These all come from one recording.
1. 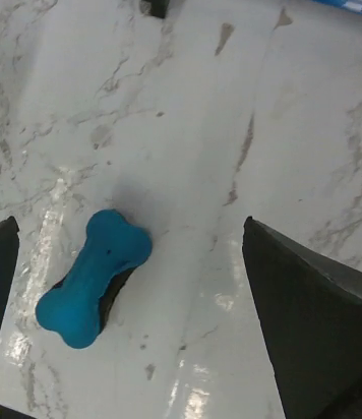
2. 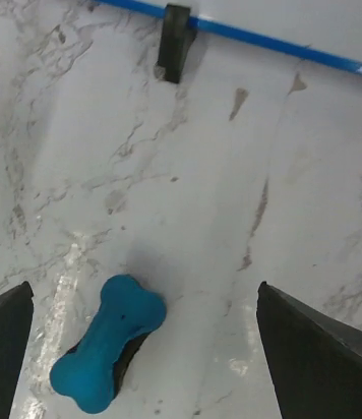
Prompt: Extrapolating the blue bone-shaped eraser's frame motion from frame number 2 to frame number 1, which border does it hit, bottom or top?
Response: top

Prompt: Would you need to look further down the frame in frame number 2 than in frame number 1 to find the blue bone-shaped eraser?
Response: yes

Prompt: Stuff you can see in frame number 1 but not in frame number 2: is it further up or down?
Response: down

